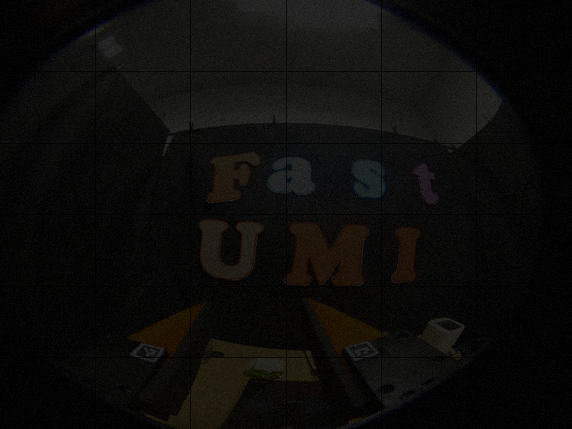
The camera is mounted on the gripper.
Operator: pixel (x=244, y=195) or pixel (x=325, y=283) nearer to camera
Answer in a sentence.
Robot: That's pixel (x=325, y=283).
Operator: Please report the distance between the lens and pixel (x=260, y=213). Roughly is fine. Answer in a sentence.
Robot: The camera is 820 millimeters from pixel (x=260, y=213).
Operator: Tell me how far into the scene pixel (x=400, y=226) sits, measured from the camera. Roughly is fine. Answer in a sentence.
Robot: That's 770 millimeters.
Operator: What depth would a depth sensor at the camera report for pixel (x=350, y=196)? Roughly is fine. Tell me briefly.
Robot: About 824 millimeters.
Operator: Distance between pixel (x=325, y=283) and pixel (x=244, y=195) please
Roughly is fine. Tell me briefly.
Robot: Roughly 561 millimeters.
